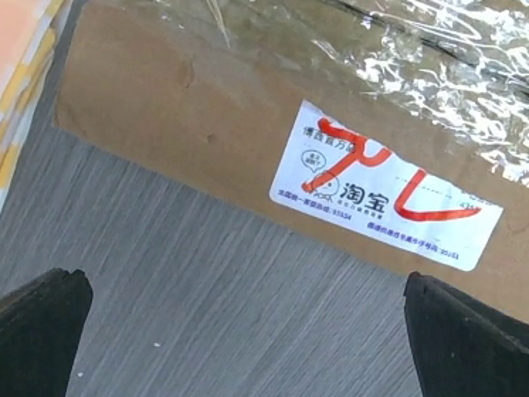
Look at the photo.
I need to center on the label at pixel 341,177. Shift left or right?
Right
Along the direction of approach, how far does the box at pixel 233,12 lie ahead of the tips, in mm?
About 81 mm
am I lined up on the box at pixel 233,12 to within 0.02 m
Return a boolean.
False
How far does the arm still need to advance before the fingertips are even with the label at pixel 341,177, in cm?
About 4.8 cm
